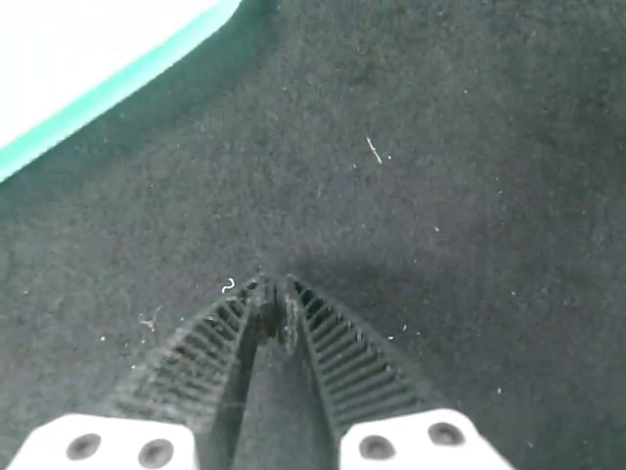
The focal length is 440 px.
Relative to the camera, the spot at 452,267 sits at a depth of 14 centimeters.
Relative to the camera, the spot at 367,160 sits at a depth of 15 centimeters.
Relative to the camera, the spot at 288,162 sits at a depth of 14 centimeters.
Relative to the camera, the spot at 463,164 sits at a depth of 15 centimeters.
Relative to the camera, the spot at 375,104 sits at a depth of 15 centimeters.
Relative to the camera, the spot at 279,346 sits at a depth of 14 centimeters.
